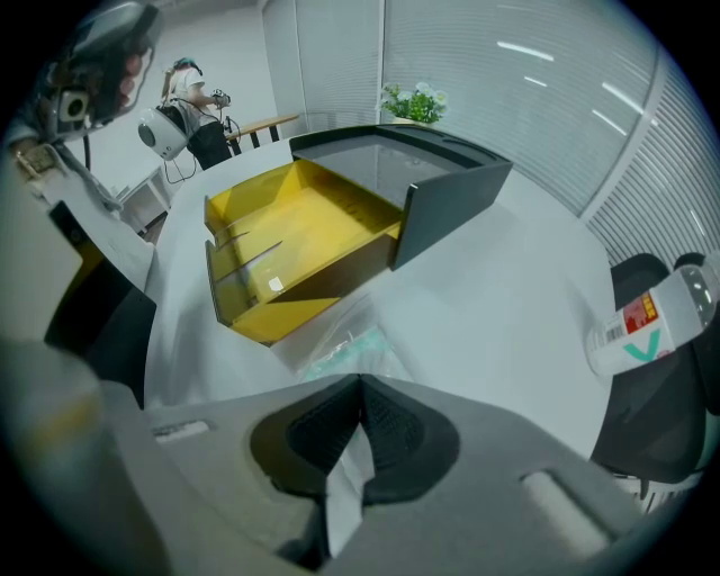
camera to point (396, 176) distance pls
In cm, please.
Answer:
13.5 cm
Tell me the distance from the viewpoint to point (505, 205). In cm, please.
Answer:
24.3 cm
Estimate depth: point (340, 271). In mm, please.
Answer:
110 mm
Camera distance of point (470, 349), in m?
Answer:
0.117 m
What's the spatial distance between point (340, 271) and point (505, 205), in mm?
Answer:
348 mm
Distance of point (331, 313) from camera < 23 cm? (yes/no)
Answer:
Yes
